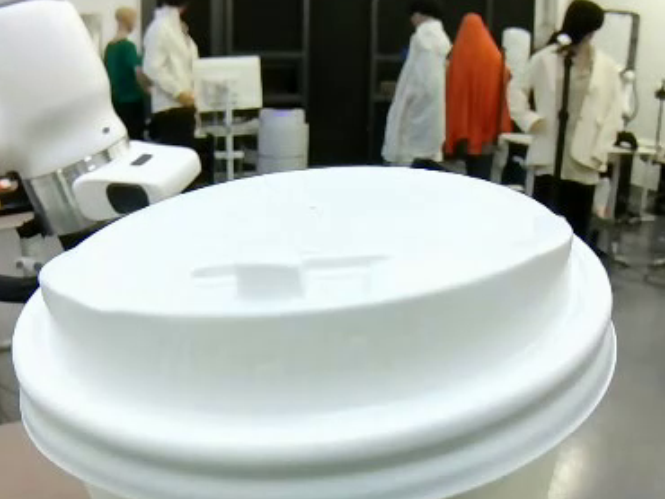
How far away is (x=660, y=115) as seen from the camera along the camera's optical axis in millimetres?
5766

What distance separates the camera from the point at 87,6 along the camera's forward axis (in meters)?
5.50

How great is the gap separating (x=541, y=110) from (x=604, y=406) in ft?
4.65

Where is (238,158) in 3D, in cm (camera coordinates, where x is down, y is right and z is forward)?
(-71.8, -73.0, 507.7)

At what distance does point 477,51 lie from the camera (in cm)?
440.2

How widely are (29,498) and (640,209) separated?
6137 mm

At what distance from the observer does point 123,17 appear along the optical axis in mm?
4540

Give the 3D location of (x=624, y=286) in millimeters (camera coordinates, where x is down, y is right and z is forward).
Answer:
(204, 1944, 4078)

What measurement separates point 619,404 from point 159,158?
2688 mm

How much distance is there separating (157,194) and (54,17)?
0.15m

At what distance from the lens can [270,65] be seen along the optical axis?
6.39 meters

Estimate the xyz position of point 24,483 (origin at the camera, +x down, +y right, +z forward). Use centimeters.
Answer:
(28.0, -38.0, 70.7)

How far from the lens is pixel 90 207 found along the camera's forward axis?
0.44 metres

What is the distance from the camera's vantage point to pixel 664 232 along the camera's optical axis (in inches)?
211.13

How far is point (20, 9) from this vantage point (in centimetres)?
38.8

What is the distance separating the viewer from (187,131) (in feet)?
14.08
